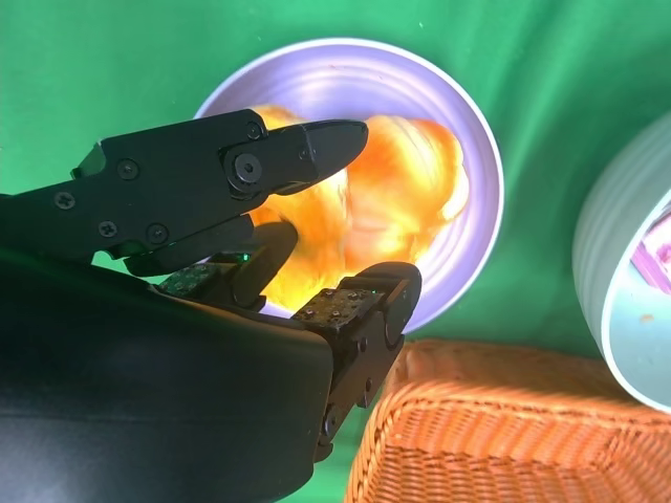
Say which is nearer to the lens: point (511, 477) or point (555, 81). Between point (511, 477) and point (555, 81), the one that comes first in depth is point (555, 81).
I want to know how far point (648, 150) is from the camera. The photo places point (648, 150) at a depth of 20.6 cm.
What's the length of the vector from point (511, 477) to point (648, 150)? The distance from point (511, 477) to point (648, 150) is 30.3 cm.
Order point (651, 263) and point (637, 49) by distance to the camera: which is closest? Between point (651, 263) and point (637, 49), the lens is nearest to point (637, 49).
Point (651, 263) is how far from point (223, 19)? The distance of point (223, 19) from point (651, 263) is about 31.2 cm.
